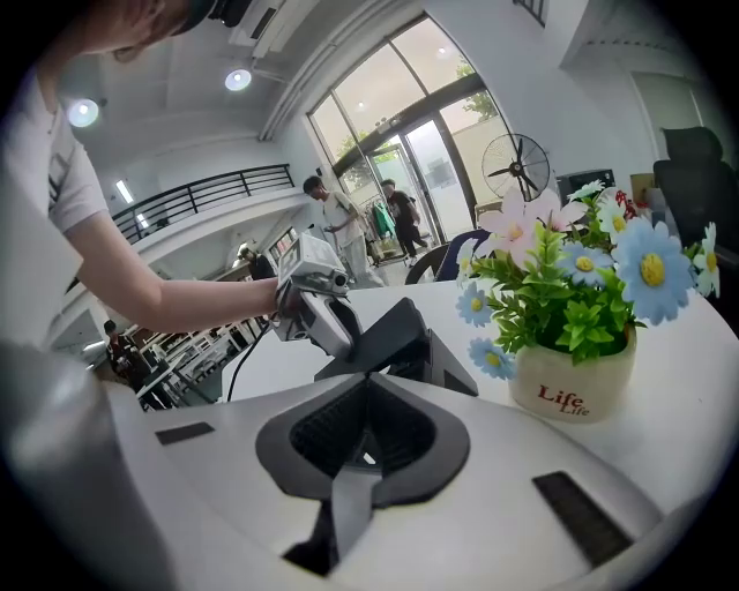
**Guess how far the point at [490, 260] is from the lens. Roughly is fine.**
Depth: 0.11 m.

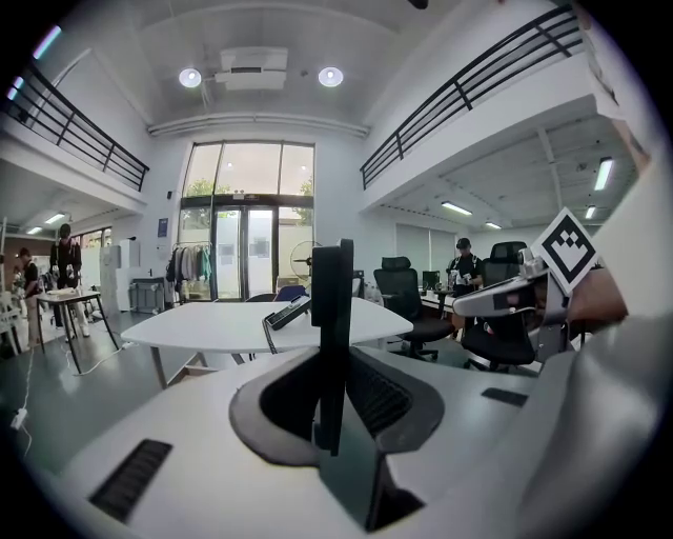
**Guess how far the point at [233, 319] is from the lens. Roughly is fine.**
Depth: 0.63 m.

